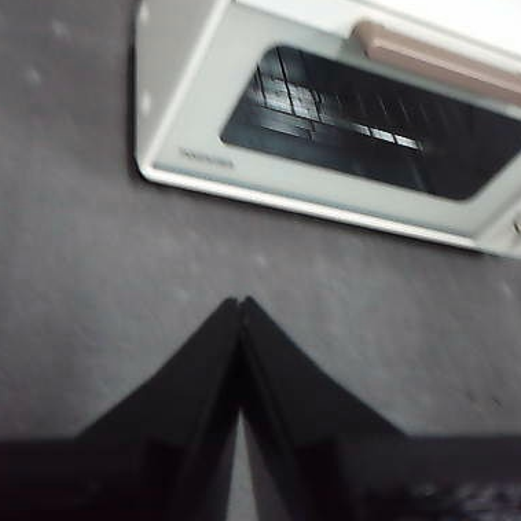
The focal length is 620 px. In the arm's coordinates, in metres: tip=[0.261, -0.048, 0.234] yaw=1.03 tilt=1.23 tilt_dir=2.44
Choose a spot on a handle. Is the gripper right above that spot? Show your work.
Handle: pixel (397, 50)
Spot straight below the gripper: below the picture
Error right in the picture ≈ 0.111 m
Error up in the picture ≈ 0.243 m
Picture right, in the arm's axes = (cos(yaw), sin(yaw)) = (cos(1.03), sin(1.03)) = (0.515, 0.857)
Picture up, in the arm's axes = (-sin(yaw), cos(yaw)) = (-0.857, 0.515)
Move = error right × picture right + error up × picture up = 0.111 × (0.515, 0.857) + 0.243 × (-0.857, 0.515) = (-0.151, 0.220) m
Goal = tip + move = (0.261, -0.048) + (-0.151, 0.220) = (0.110, 0.172) m
Length of the move = √((-0.151)² + 0.220²) = 0.267 m
Lined up (within 0.02 m)? 0.267 ≥ 0.02, so no
